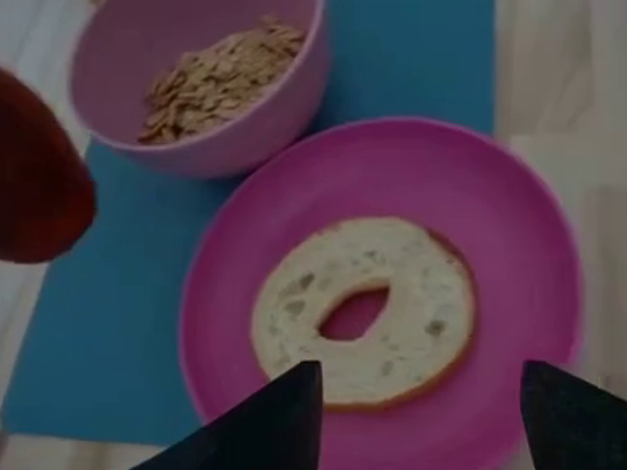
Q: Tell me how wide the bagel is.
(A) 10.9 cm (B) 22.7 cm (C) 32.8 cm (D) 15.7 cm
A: A
